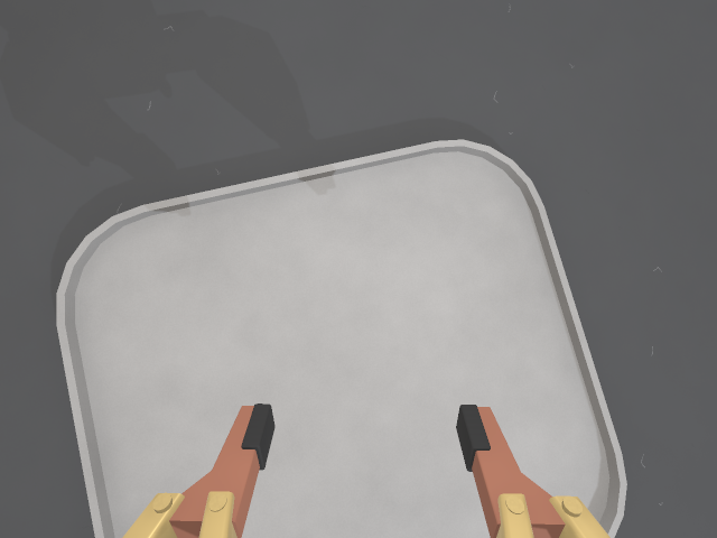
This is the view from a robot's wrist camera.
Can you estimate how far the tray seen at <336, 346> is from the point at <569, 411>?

0.133 metres.

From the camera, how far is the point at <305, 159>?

0.205 metres.

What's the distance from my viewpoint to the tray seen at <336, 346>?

0.192 metres.

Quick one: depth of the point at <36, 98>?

0.197 metres.

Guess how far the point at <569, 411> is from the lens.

0.198 metres.

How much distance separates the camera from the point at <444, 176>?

0.208 metres.

